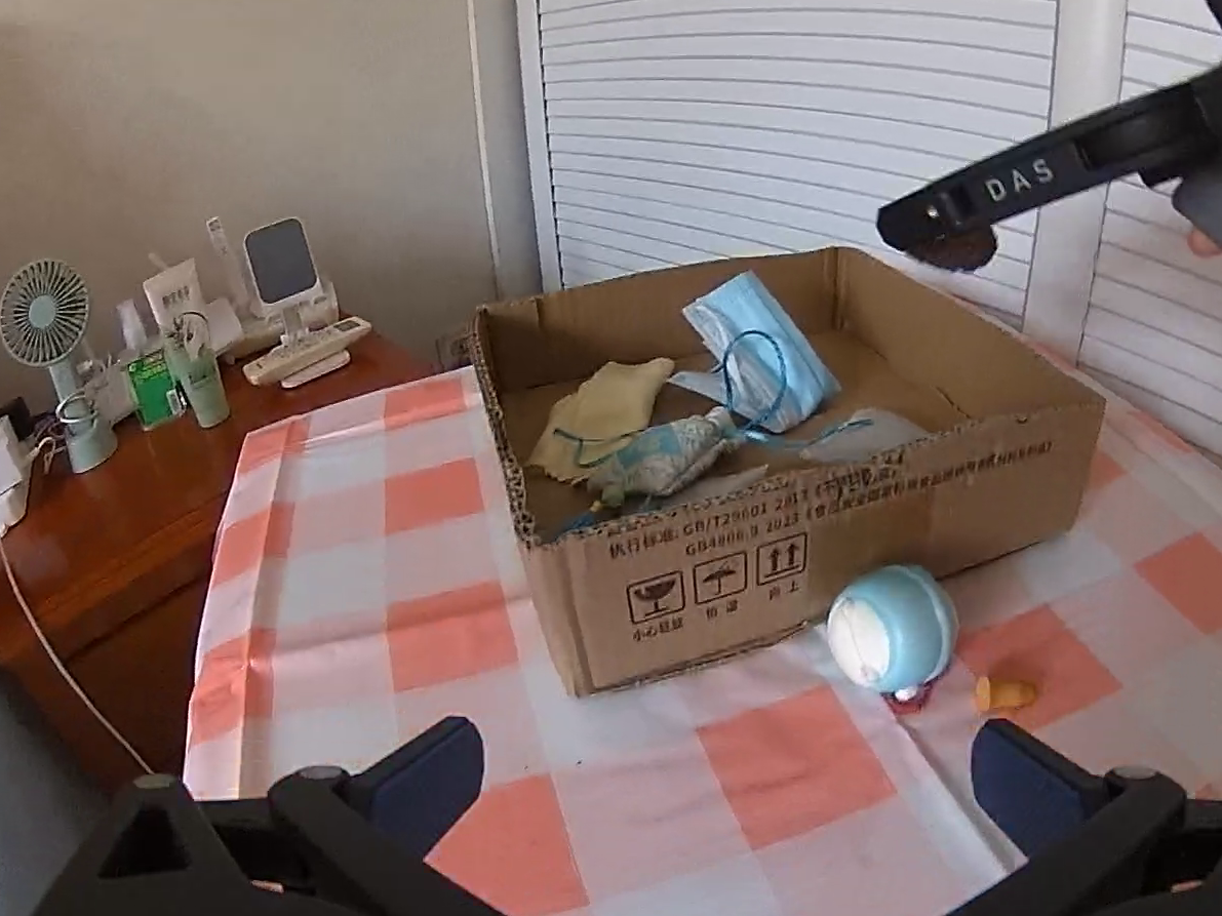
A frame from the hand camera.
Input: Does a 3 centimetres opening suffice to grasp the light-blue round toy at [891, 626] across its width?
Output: nope
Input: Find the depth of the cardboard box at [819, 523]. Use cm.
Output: 27.7 centimetres, roughly.
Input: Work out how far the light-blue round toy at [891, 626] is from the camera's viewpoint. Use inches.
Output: Roughly 10.3 inches.
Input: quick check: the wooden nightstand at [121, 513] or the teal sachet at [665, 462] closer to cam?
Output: Looks like the teal sachet.
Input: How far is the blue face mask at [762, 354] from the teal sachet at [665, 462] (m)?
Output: Around 0.108 metres.
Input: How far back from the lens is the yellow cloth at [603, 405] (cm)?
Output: About 39.5 centimetres from the camera.
